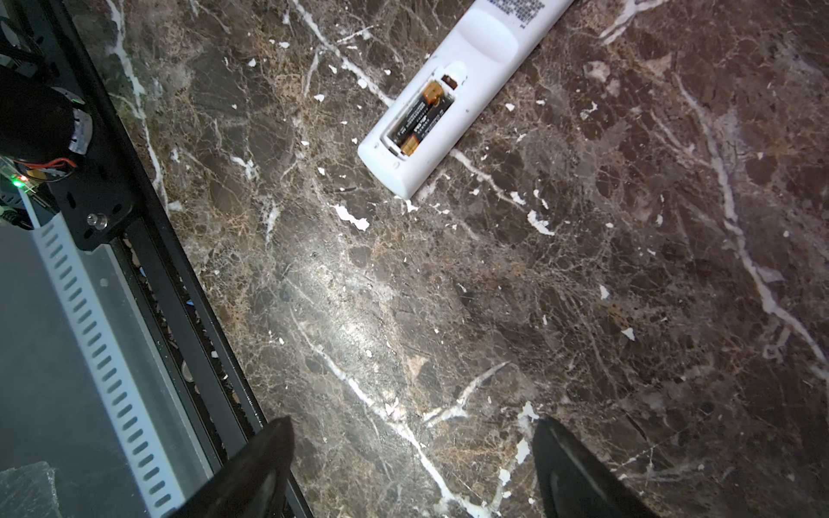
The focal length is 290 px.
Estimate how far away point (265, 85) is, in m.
0.239
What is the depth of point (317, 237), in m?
0.226
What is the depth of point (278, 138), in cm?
23.5
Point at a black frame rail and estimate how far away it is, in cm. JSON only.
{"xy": [113, 189], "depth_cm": 25.1}
